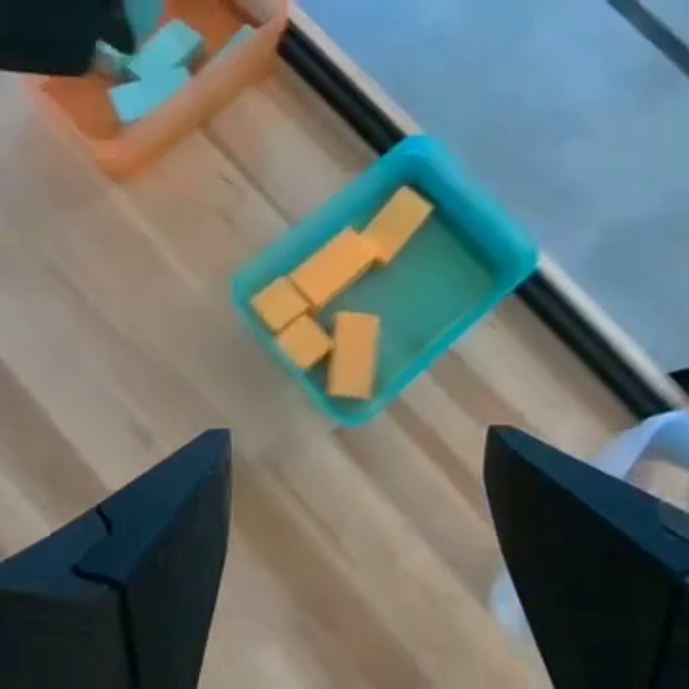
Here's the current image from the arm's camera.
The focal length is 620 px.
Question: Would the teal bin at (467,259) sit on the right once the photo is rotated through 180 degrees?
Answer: no

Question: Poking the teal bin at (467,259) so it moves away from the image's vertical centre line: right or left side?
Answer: left

